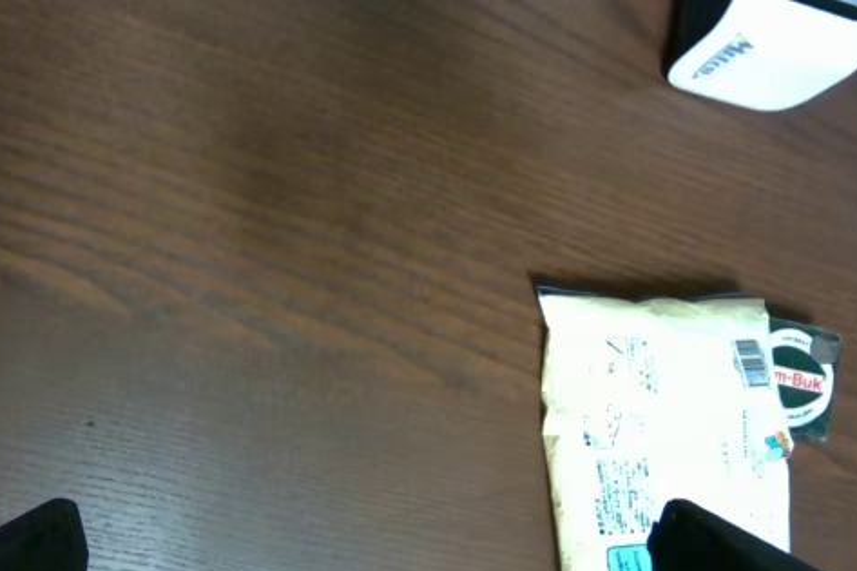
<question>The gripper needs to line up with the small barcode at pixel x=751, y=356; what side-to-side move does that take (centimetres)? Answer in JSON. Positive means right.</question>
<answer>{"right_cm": 19.8}</answer>
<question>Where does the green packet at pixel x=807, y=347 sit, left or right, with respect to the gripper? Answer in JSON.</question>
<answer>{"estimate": "right"}</answer>
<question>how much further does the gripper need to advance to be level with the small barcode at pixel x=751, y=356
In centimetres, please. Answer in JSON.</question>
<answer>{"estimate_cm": 19.1}</answer>
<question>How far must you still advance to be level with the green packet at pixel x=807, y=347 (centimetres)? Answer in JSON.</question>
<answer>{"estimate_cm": 22.1}</answer>
